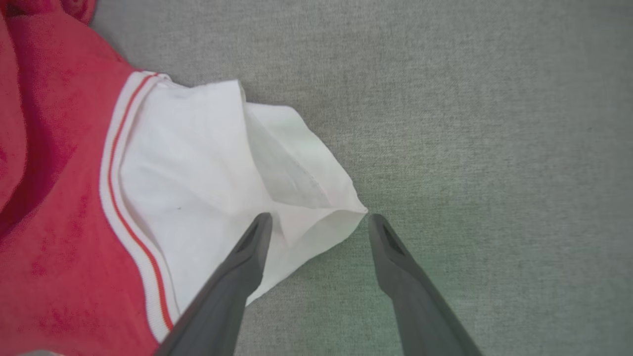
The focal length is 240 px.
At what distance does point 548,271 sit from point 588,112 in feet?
0.279

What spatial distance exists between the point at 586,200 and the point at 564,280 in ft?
0.138

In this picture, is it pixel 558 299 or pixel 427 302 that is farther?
pixel 558 299

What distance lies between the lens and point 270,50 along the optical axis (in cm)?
13.4

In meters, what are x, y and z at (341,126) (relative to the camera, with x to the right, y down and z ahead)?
(0.013, -0.026, 0.128)

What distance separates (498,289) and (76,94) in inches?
9.71

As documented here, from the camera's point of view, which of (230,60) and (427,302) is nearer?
(427,302)

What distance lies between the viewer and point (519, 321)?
4.64 inches

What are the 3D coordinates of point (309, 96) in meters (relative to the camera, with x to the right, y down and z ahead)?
(-0.004, -0.043, 0.130)

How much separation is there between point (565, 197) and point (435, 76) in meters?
0.089

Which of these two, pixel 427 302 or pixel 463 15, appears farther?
pixel 463 15

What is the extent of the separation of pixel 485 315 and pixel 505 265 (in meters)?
0.027

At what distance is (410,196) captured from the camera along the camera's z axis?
0.124 meters

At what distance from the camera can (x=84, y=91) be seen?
13.0cm

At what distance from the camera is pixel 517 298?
118 millimetres

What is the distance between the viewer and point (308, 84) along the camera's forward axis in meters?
0.131

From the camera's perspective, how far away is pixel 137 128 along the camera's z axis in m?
0.117

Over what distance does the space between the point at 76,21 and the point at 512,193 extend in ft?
0.861

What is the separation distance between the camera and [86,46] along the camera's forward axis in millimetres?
133

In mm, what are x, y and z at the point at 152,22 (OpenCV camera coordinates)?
(-100, -94, 144)

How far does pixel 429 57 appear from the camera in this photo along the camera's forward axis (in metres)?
0.127
